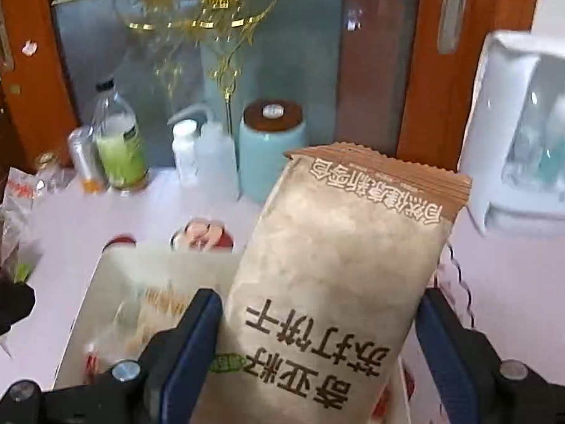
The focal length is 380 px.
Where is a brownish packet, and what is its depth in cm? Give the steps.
Location: (339, 261)
Endpoints: (234, 278), (400, 350)
Size in pixels = √((400 - 234)² + (350 - 278)²) = 181 px
Physical size ≈ 5.4 cm
Depth = focal length × physical size / size in pixels = 380 × 5.4 / 181 = 11.3 cm
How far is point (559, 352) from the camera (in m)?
0.382
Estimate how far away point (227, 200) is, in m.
0.579
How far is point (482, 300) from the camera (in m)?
0.451
